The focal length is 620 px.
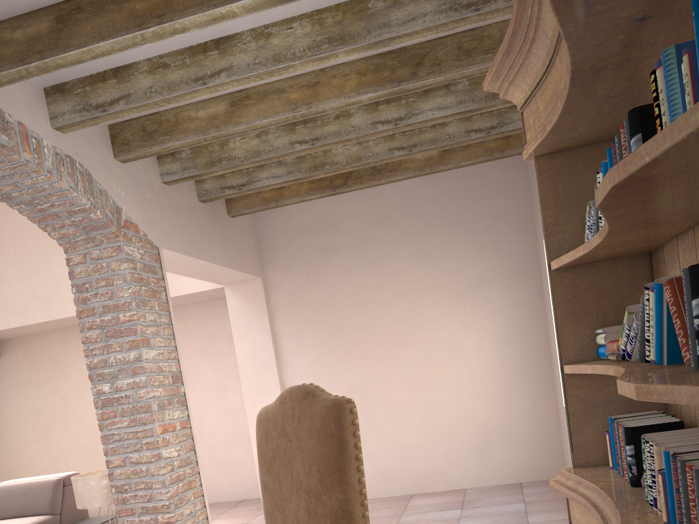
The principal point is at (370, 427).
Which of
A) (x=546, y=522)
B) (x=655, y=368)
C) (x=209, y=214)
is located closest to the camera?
(x=655, y=368)

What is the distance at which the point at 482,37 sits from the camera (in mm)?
3199

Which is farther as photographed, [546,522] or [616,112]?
[546,522]

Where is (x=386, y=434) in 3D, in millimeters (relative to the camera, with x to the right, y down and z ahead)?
(154, 73, 5869)

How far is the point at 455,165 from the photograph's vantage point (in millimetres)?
4832

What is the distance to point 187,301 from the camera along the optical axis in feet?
21.6

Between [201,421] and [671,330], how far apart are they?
6.41m

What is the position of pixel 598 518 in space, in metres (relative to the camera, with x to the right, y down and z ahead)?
(0.50, 0.20, 1.36)

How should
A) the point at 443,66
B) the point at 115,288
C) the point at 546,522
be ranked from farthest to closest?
the point at 546,522 > the point at 115,288 > the point at 443,66

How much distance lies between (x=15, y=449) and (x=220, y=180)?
15.6ft

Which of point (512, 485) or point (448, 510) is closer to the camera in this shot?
point (448, 510)

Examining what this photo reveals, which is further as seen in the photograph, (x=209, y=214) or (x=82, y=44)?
(x=209, y=214)

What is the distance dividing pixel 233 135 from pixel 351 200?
7.15 feet

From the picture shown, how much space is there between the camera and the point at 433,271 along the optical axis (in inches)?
220

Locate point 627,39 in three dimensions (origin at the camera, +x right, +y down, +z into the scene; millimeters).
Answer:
(445, -670, 1070)

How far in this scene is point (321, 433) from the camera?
1.74m

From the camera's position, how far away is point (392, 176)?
16.2 ft

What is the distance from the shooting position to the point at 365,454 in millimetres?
5932

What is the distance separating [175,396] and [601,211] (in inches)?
137

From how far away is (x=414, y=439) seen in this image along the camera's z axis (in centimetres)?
582

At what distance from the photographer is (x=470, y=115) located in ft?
14.0

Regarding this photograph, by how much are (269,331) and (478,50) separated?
3.24m

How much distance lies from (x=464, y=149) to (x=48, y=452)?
19.1 feet
